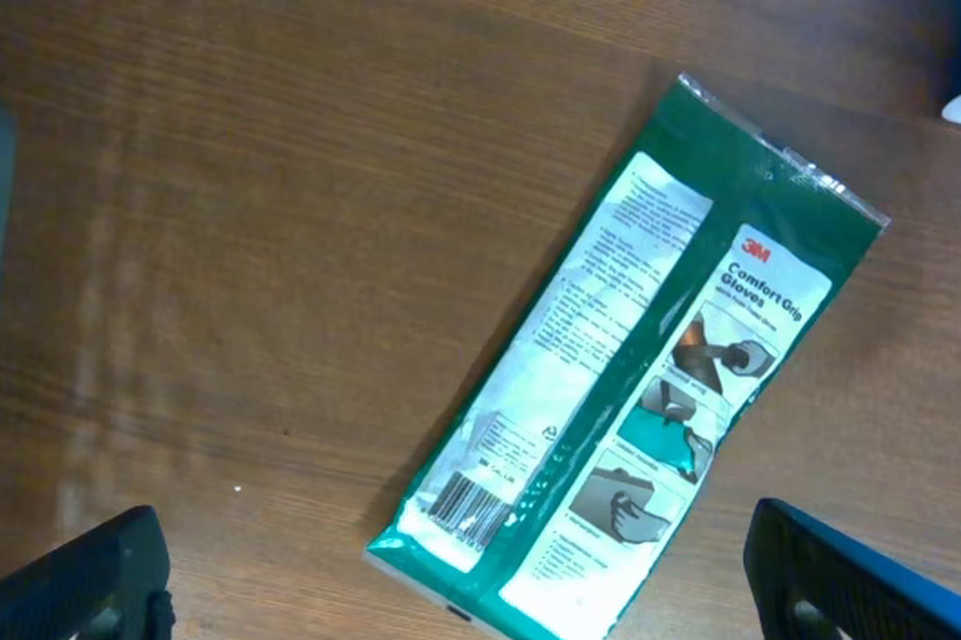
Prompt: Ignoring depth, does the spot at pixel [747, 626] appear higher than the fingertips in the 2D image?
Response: no

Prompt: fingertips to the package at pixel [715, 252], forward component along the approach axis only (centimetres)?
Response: 23.5 centimetres

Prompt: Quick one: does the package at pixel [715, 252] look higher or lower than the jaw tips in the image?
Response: higher

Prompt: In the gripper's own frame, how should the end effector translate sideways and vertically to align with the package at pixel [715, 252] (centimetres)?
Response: right by 13.9 centimetres / down by 3.2 centimetres

